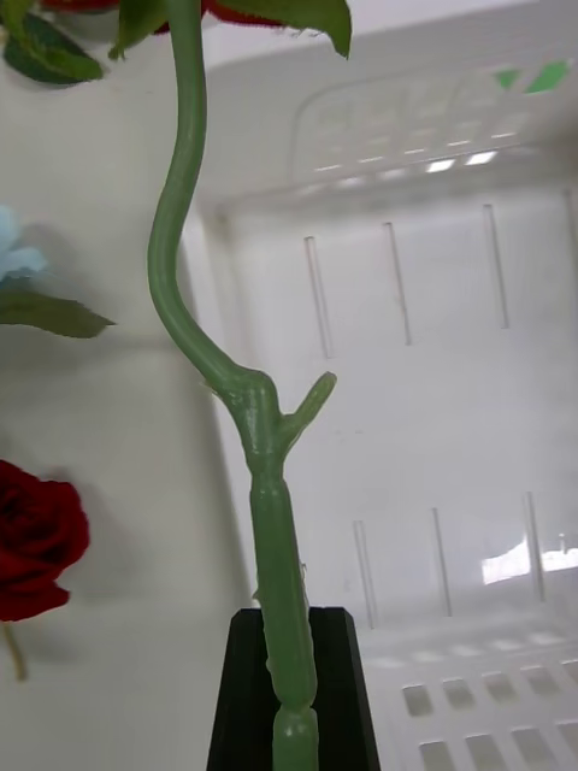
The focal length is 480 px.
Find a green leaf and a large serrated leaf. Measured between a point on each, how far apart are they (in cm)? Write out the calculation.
Green leaf: at (27, 309), depth ≈ 29.3 cm
Large serrated leaf: at (33, 28), depth ≈ 27.8 cm
Gap across the image ≈ 16.5 cm
Depth gap = 29.3 − 27.8 = 1.5 cm
Distance = √(gap across the image² + depth gap²) = √(16.5² + 1.5²) = 16.6 cm
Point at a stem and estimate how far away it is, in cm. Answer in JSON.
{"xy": [21, 659], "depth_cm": 32.1}
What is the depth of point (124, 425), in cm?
30.4
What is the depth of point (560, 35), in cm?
18.5
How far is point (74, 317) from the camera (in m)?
0.30
